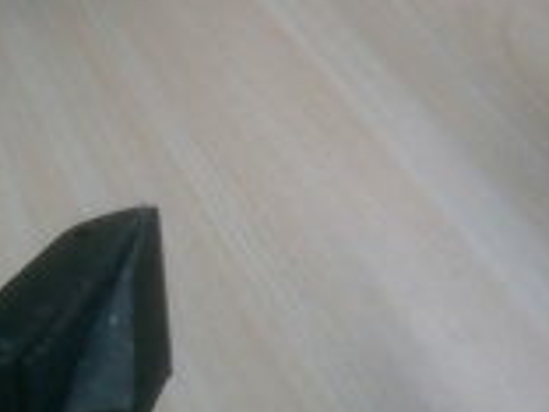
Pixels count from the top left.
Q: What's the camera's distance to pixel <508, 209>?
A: around 19.5 centimetres
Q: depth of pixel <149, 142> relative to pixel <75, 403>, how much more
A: around 15.3 centimetres
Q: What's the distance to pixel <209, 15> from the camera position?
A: around 25.9 centimetres
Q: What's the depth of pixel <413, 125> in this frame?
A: around 21.7 centimetres
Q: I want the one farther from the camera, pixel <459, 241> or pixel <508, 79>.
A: pixel <508, 79>
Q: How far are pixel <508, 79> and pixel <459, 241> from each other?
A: around 6.2 centimetres
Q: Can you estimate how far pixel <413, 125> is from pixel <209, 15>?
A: around 8.4 centimetres
